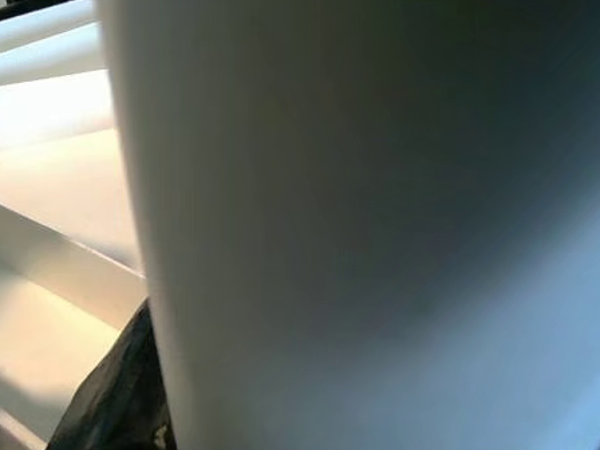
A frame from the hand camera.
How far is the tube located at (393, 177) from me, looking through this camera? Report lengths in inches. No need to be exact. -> About 2 in.
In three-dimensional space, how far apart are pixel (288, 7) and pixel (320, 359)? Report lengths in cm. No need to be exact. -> Looks like 3 cm.
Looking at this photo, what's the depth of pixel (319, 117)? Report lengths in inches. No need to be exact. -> 2 in, roughly.
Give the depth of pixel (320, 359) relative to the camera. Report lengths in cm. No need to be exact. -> Its depth is about 6 cm.
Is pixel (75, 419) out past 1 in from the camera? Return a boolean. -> True
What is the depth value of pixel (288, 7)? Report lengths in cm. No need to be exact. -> Around 4 cm.
